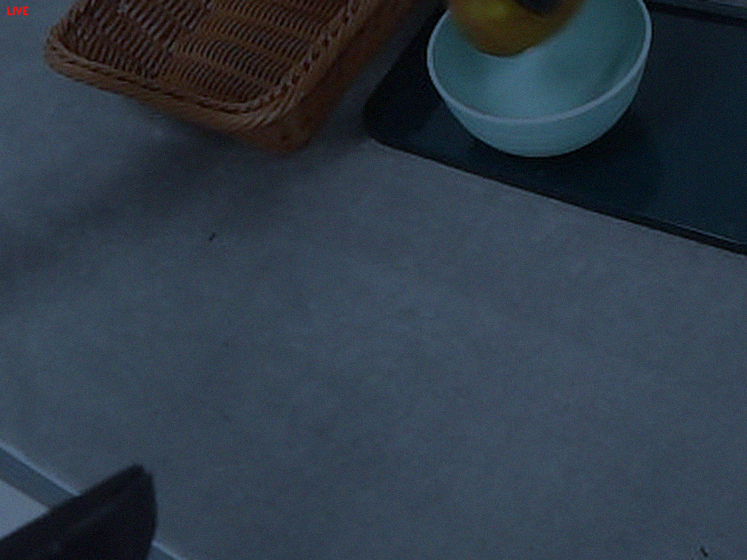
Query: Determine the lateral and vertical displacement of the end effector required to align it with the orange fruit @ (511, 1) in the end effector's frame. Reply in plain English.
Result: Pointing the fingers straight at the orange fruit @ (511, 1) calls for a shift of 14 mm to the right and 40 mm up.
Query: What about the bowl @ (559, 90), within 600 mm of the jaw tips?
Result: Yep.
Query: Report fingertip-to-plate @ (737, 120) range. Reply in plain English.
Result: The gap between the jaw tips and the plate @ (737, 120) is about 410 mm.
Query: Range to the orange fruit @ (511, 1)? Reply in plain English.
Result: The distance from the camera to the orange fruit @ (511, 1) is 437 mm.
